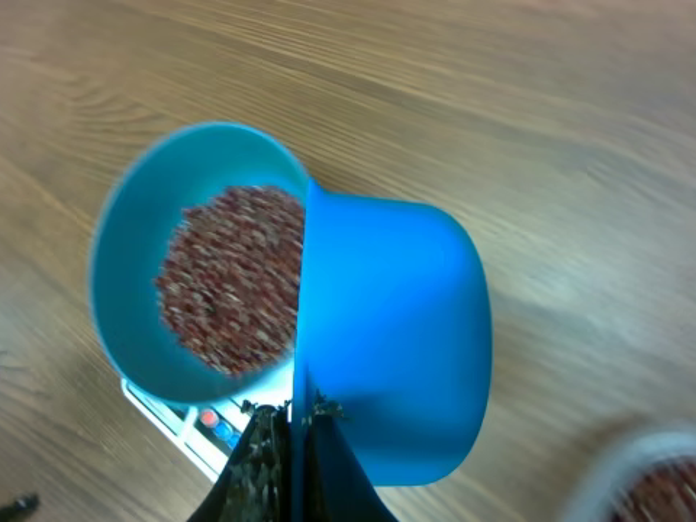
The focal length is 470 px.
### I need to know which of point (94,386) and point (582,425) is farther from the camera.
point (94,386)

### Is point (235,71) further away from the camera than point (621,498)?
Yes.

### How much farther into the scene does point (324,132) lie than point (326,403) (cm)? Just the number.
27.2

